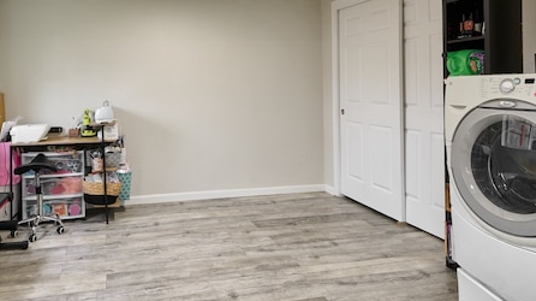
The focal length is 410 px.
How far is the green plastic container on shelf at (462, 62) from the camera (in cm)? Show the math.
Edge pixels: (445, 62), (483, 62)
True size ≈ 23.9 cm
Size in pixels = 483 − 445 = 38 px
Depth = focal length × true size / size in pixels = 410 × 23.9 / 38 = 257.9 cm
